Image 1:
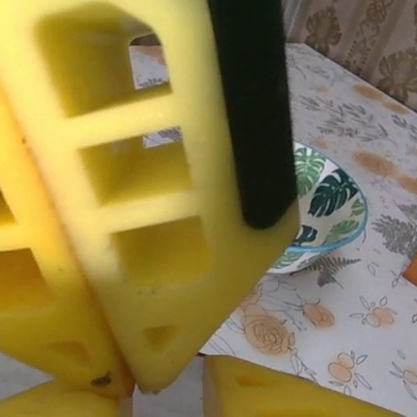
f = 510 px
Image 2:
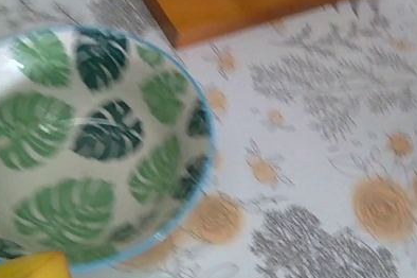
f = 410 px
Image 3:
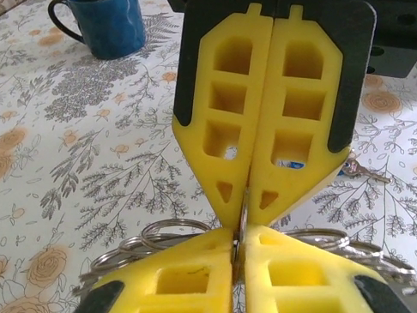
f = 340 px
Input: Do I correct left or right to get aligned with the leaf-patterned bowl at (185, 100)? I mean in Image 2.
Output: left
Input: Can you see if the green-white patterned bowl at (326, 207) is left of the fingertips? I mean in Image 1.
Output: No.
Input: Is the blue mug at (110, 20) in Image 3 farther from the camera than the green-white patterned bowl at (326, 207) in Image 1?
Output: Yes.
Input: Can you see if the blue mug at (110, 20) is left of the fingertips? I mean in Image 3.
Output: Yes.
